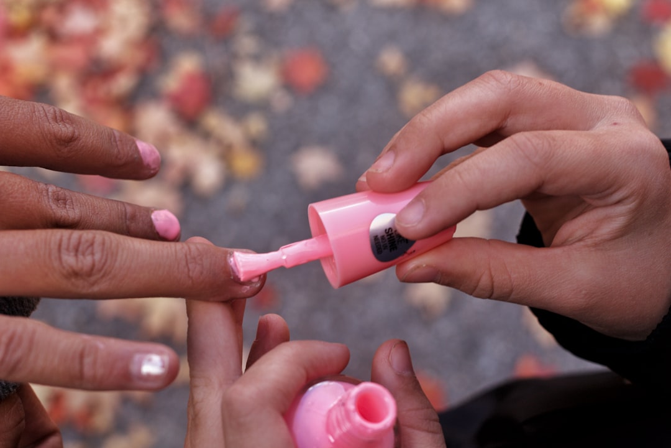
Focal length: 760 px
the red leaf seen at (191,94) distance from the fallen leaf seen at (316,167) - 0.143 m
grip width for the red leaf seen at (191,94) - 0.046 m
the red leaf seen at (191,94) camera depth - 0.731 m
